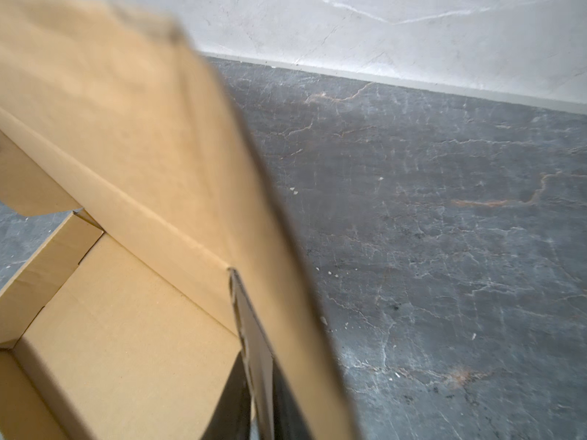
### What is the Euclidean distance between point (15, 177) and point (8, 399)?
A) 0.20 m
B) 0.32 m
A

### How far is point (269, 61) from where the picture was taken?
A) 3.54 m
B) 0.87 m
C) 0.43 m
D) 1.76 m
C

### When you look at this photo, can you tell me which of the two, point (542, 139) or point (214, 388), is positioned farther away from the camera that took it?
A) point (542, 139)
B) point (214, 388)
A

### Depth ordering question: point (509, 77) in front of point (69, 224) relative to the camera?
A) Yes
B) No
B

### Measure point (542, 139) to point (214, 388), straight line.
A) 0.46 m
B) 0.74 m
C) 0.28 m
A

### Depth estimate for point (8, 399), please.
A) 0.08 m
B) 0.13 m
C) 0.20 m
C

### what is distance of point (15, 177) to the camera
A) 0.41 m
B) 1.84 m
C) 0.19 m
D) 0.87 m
C

